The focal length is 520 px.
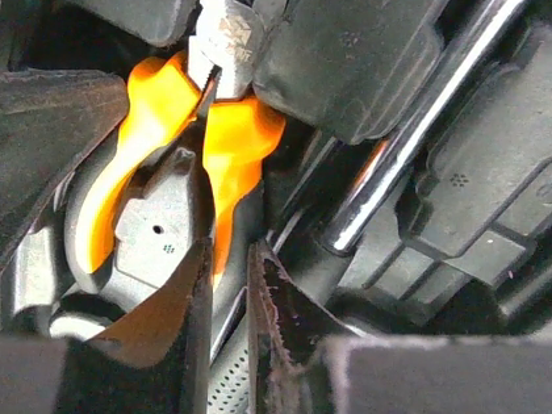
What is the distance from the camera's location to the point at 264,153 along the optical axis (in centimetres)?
12.0

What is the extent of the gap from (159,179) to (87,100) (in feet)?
0.113

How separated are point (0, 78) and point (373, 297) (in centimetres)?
10.6

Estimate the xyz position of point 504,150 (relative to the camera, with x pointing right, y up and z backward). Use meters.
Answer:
(0.041, 0.010, -0.095)

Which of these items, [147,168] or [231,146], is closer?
[231,146]

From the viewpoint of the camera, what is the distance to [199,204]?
0.139m

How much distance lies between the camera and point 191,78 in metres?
0.114

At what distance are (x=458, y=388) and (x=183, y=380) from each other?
4.6 centimetres

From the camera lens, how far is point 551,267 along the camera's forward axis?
0.357 ft

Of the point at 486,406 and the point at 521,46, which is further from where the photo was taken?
the point at 521,46

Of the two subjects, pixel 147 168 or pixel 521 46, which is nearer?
pixel 521 46

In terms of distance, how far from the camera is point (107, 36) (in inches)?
4.72

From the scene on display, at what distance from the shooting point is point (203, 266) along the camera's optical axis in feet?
0.387

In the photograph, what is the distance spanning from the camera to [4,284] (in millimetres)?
162

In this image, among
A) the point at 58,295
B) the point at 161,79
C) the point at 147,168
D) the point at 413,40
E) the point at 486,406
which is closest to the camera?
the point at 486,406

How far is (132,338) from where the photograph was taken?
7.6 centimetres

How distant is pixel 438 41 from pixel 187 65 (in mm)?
54

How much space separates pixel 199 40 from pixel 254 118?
21mm

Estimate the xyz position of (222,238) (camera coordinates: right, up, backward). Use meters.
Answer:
(-0.015, -0.008, -0.139)

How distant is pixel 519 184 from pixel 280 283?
0.159 ft

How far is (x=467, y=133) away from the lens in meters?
0.095

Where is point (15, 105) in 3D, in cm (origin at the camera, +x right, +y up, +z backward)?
(-4.8, 1.9, -9.1)

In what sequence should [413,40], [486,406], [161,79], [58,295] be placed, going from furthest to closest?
[58,295] > [161,79] > [413,40] > [486,406]
